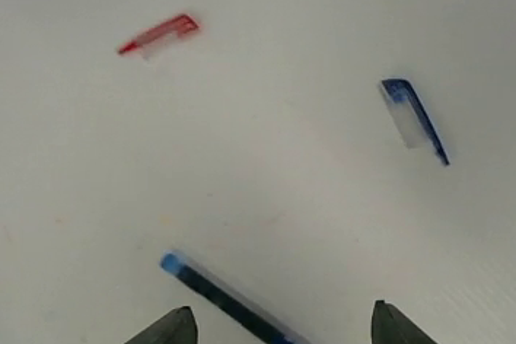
> What's the horizontal offset of the blue pen seen at (x=175, y=266) from the tool tip in this view (inches)?
2.5 to the left
> Forward distance along the tool axis, fingertips to the blue pen seen at (x=175, y=266) (inches)? Number only.
4.4
